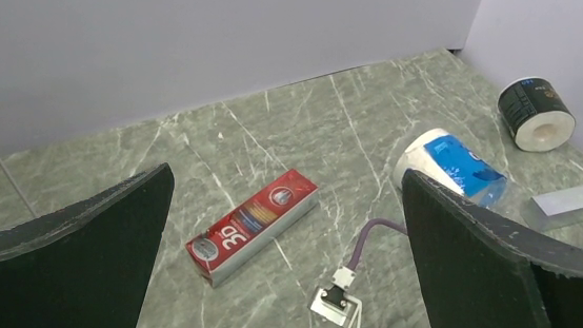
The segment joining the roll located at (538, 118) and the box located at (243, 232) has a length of 53.0cm.
